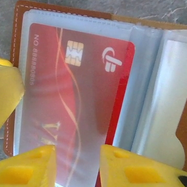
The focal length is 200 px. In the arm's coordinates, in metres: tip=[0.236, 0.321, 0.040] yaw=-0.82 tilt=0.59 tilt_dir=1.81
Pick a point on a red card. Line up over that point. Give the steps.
Red card: pixel (71, 101)
Where the gripper would land: (86, 146)
Error right in the image: about -0.008 m
Error up in the image: about 0.022 m
Image right, in the arm's axes = (cos(yaw), sin(yaw)) = (cos(-0.82), sin(-0.82)) = (0.682, -0.731)
Image up, in the arm's axes = (-sin(yaw), cos(yaw)) = (0.731, 0.682)
Move = error right * image right + error up * image up = -0.008 * (0.682, -0.731) + 0.022 * (0.731, 0.682) = (0.011, 0.021) m
Target = tip + move = (0.236, 0.321) + (0.011, 0.021) = (0.247, 0.342) m
Length of the move = sqrt(0.011^2 + 0.021^2) = 0.024 m
Lined up before moving (within 0.02 m)? 0.024 >= 0.02, so no
